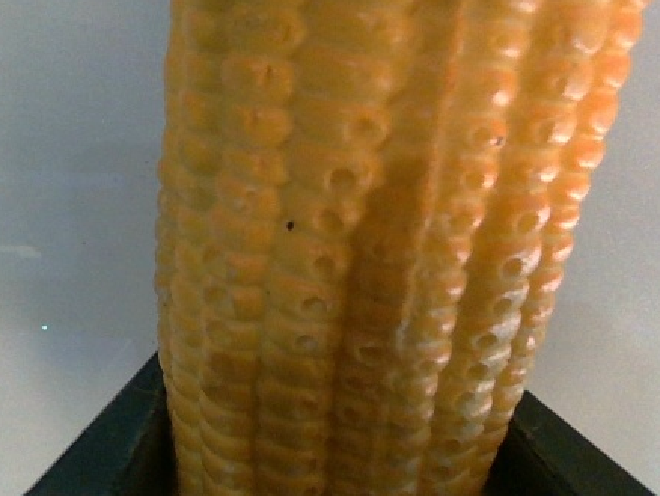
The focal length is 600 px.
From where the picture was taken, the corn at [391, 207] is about 0.057 meters away.
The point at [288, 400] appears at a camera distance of 0.064 meters.
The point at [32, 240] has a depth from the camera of 0.103 meters.
